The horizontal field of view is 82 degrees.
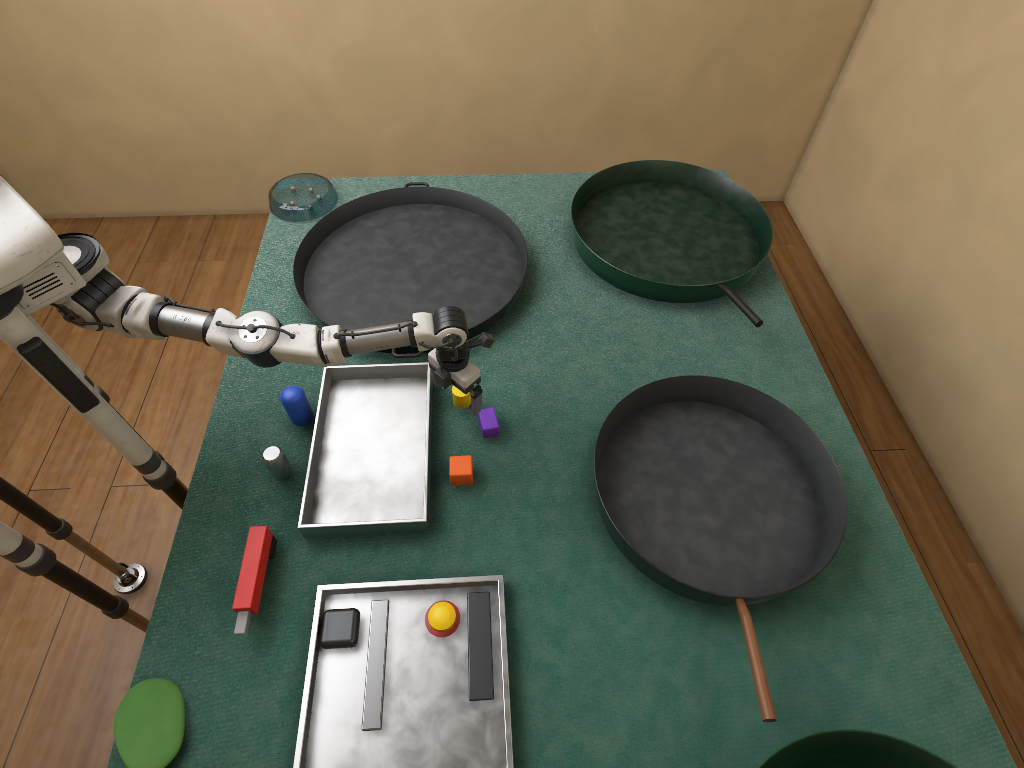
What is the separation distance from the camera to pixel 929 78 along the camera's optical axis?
7.047 feet

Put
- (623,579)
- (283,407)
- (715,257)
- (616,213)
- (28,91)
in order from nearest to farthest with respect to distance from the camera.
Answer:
(623,579)
(283,407)
(715,257)
(616,213)
(28,91)

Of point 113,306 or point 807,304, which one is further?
point 807,304

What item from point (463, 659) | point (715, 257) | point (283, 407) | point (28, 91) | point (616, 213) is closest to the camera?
point (463, 659)

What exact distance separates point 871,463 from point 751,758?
1568mm

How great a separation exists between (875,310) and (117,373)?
315.4cm

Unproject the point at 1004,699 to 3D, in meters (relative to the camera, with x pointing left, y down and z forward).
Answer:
(-1.452, 0.930, 1.743)

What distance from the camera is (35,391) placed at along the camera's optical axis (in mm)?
2353

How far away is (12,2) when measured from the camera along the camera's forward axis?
2244 millimetres

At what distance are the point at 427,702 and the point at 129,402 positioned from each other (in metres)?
1.930

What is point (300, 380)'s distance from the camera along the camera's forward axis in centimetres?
148.4

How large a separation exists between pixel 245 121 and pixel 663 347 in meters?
2.226

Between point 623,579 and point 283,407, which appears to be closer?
point 623,579

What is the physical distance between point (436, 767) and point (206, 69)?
2.720 metres

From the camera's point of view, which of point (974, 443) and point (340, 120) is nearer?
point (974, 443)

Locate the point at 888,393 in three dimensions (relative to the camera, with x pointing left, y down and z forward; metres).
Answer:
(-1.541, 0.039, 2.421)

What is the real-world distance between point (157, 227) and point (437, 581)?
2.718 meters

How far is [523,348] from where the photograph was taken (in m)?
1.560

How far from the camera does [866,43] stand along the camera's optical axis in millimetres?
2480

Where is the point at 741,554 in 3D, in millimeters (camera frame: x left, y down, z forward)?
(-475, 353, 1225)

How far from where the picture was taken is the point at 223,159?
2806mm

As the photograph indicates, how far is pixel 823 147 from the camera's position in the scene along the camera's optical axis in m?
2.813

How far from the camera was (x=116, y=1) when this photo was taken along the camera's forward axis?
226.3 centimetres
